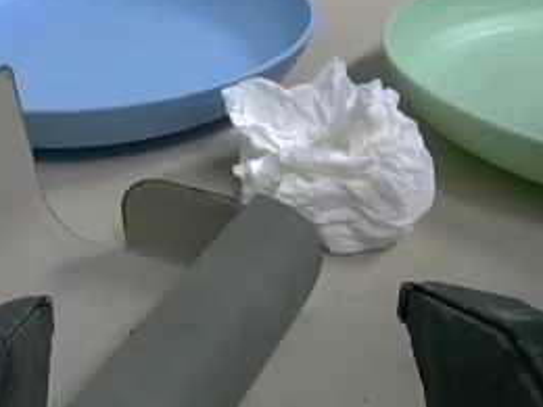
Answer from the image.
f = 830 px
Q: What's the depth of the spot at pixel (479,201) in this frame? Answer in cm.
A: Roughly 27 cm.
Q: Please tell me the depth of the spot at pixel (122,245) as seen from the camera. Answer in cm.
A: Roughly 24 cm.
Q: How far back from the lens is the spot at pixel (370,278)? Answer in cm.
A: Roughly 23 cm.
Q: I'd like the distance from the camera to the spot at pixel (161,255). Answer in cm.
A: Roughly 23 cm.
